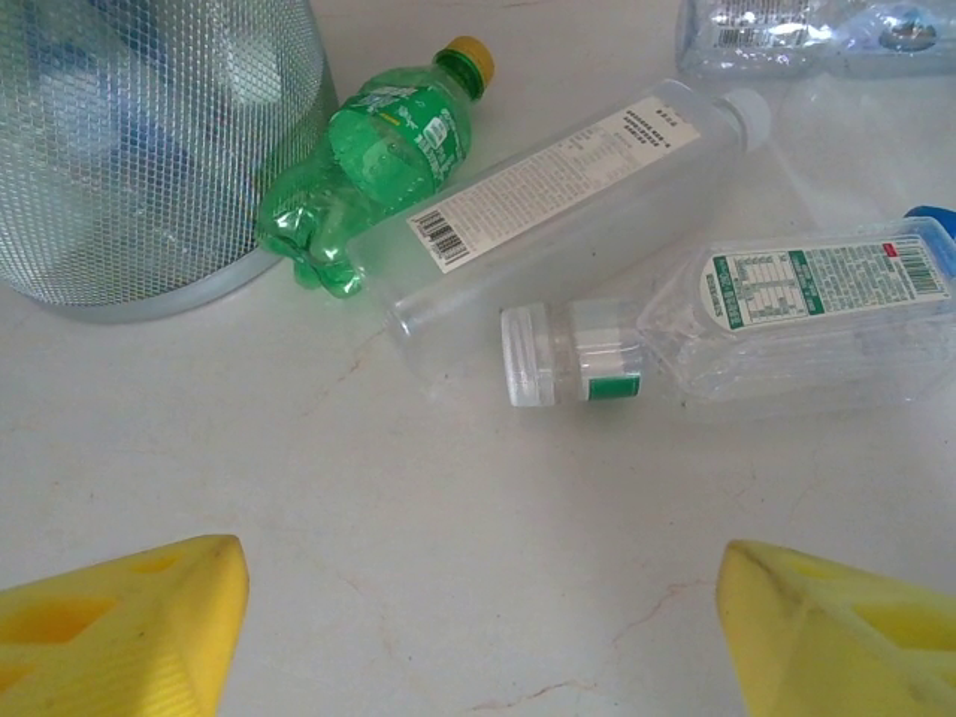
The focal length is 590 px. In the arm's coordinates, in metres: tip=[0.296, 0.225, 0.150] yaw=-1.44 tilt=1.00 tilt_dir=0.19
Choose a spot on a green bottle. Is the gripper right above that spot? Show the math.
Green bottle: at (374, 166)
Where the gripper would land: (520, 643)
Offset right in the image ~ -0.057 m
Offset up in the image ~ 0.189 m
Image right, in the arm's axes = (cos(yaw), sin(yaw)) = (cos(-1.44), sin(-1.44)) = (0.130, -0.991)
Image up, in the arm's axes = (-sin(yaw), cos(yaw)) = (0.991, 0.130)
Move = offset right * image right + offset up * image up = -0.057 * (0.130, -0.991) + 0.189 * (0.991, 0.130) = (0.180, 0.081) m
Target = tip + move = (0.296, 0.225) + (0.180, 0.081) = (0.476, 0.306) m
Distance to move = sqrt(0.180**2 + 0.081**2) = 0.197 m
Lined up (within 0.02 m)? 0.197 >= 0.02, so no
